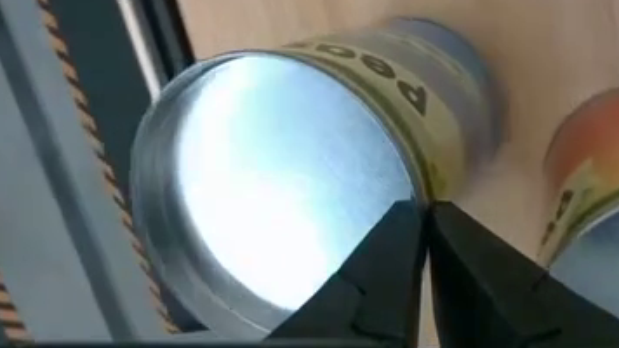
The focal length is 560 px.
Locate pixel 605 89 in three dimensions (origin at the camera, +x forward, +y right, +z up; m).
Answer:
(0.174, 0.098, 0.028)

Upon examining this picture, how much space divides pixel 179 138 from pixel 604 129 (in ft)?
0.35

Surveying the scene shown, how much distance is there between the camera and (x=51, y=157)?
1.53m

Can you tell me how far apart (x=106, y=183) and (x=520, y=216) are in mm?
1402

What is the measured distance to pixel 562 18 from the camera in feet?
0.57

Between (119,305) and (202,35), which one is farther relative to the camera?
(119,305)

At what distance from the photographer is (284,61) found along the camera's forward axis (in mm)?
114

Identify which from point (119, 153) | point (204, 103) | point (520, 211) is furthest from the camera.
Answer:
point (119, 153)

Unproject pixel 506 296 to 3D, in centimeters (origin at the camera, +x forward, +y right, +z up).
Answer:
(6.7, 2.4, -1.5)

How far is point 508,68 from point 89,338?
1.73 metres

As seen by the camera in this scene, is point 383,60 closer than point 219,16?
Yes

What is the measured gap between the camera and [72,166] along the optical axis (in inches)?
59.31

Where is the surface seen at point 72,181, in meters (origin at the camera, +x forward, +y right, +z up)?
(1.524, -0.602, -0.016)

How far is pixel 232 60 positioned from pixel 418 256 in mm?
59

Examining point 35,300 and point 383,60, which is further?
point 35,300

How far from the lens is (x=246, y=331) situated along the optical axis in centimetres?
12.9

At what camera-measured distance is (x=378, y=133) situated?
111mm

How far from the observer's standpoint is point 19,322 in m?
1.79

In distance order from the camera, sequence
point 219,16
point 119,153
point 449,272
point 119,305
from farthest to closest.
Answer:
point 119,305
point 119,153
point 219,16
point 449,272

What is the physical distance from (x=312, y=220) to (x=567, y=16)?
0.12 m

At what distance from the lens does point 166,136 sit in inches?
4.93

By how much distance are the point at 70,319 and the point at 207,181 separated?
1.75 meters

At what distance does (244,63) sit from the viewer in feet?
0.38
